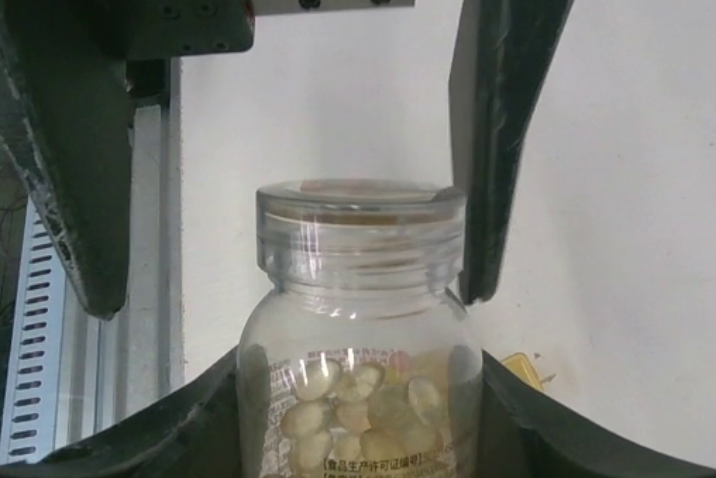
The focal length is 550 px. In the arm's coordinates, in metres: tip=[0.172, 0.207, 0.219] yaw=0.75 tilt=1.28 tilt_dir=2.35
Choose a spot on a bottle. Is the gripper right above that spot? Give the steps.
Bottle: at (361, 360)
Going straight down, the gripper lands at: (360, 352)
Offset right in the image ≈ 0.006 m
Offset up in the image ≈ -0.016 m
Image right, in the arm's axes = (cos(yaw), sin(yaw)) = (cos(0.75), sin(0.75)) = (0.732, 0.682)
Image up, in the arm's axes = (-sin(yaw), cos(yaw)) = (-0.682, 0.732)
Move = offset right * image right + offset up * image up = 0.006 * (0.732, 0.682) + (-0.016) * (-0.682, 0.732) = (0.015, -0.008) m
New position = tip + move = (0.172, 0.207) + (0.015, -0.008) = (0.187, 0.199) m
Length of the move = sqrt(0.015^2 + (-0.008)^2) = 0.017 m
Lined up (within 0.02 m)? 0.017 < 0.02, so yes
